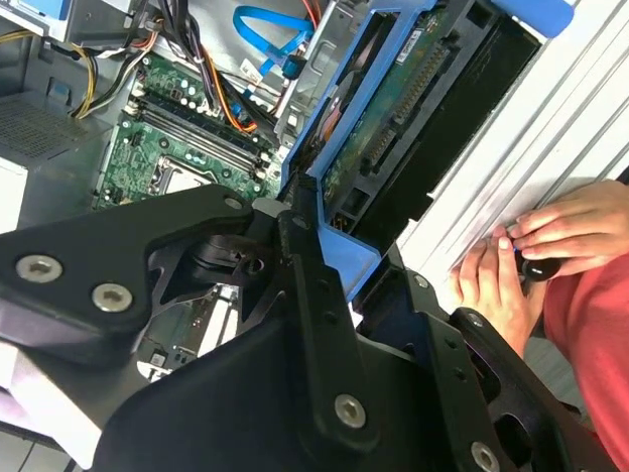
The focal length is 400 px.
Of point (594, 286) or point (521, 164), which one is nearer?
point (521, 164)

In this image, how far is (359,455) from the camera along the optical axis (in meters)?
0.062

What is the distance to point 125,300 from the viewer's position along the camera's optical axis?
0.071 meters

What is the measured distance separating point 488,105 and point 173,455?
111mm

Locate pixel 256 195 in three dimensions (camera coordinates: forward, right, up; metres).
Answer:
(0.470, -0.068, 0.048)

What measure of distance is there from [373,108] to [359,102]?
1.3cm

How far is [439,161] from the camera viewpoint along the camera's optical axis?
0.392 feet

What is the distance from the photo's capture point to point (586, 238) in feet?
1.419

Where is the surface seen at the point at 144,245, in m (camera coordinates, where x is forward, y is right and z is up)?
(0.084, -0.036, -0.002)

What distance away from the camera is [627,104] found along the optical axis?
0.438 m

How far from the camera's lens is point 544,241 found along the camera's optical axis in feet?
1.501

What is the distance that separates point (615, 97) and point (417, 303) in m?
0.469

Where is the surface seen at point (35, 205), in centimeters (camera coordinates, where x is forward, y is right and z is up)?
(35.0, -24.8, 2.7)

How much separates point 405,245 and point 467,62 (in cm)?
42.7

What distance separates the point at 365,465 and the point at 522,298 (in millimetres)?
498

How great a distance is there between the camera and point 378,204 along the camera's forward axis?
12.8 cm

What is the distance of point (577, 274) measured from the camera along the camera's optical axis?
722 millimetres

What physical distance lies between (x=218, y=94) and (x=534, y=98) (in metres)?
0.339

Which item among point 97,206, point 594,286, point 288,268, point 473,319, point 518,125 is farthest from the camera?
point 594,286

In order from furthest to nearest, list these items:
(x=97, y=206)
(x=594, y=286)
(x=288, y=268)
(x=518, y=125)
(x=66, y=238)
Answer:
(x=594, y=286) > (x=97, y=206) > (x=518, y=125) > (x=288, y=268) > (x=66, y=238)

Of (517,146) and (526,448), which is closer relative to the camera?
(526,448)

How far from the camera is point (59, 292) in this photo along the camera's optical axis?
0.066 m

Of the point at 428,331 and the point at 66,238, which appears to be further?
the point at 428,331
